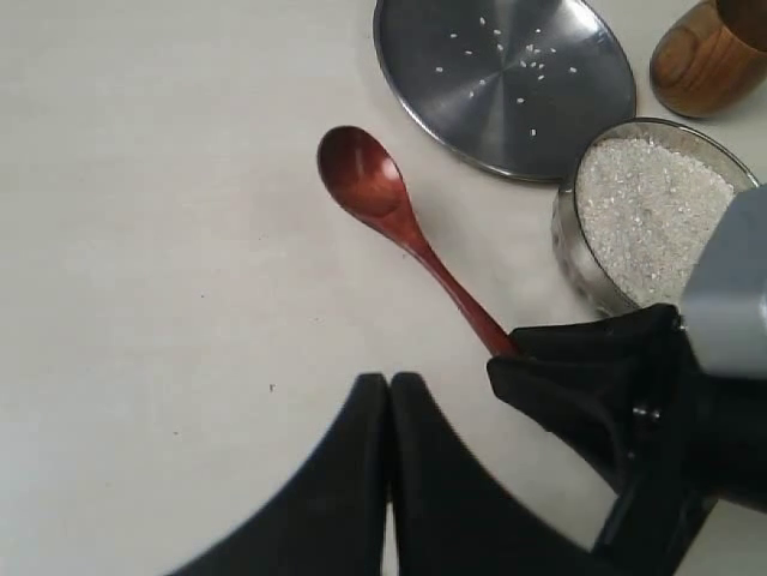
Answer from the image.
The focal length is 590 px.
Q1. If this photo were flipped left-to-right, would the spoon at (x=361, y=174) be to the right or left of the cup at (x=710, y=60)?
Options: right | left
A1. right

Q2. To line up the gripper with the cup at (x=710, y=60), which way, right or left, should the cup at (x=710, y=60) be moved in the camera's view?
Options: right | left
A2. left

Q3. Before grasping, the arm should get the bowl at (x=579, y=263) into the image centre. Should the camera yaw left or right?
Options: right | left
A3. right

